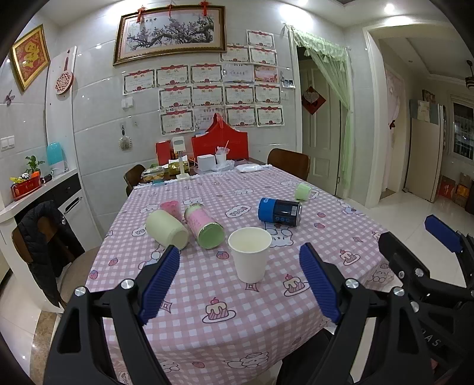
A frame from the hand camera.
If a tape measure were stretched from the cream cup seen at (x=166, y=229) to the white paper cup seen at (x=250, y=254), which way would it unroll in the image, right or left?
Right
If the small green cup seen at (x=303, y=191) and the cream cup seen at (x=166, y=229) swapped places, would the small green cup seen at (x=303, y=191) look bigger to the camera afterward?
Yes
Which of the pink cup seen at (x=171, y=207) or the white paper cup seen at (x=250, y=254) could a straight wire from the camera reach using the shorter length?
The white paper cup
